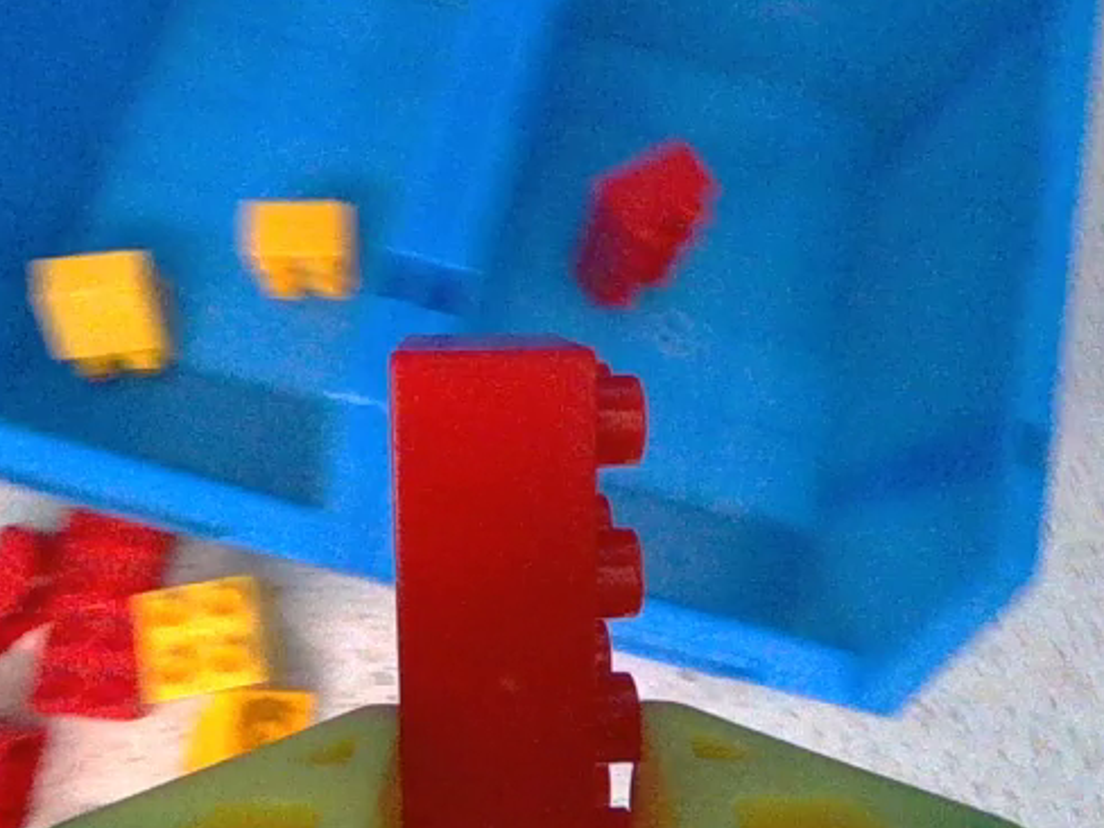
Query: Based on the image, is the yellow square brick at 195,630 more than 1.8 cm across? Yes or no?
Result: yes
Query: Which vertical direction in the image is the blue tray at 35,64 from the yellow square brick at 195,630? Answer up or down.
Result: up
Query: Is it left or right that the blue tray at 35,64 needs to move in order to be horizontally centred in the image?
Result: right
